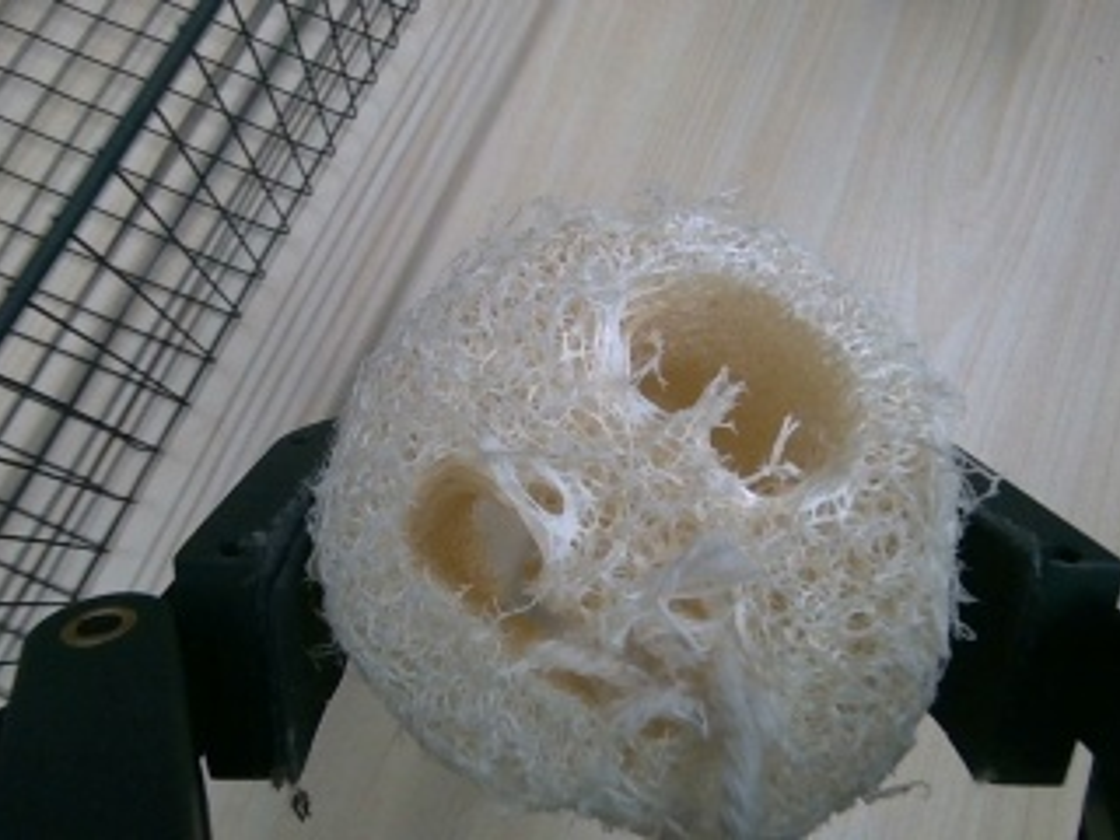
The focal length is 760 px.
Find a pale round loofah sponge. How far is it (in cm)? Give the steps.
Location: (638, 526)
Endpoints: (340, 433), (952, 597)
Size in the image = √((952 − 340)² + (597 − 433)²) = 634 px
True size ≈ 5.7 cm
Distance from the camera = focal length × true size / size in the image = 760 × 5.7 / 634 = 6.8 cm
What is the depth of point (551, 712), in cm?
6.2
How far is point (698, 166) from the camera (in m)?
0.22
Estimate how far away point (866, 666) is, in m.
0.06
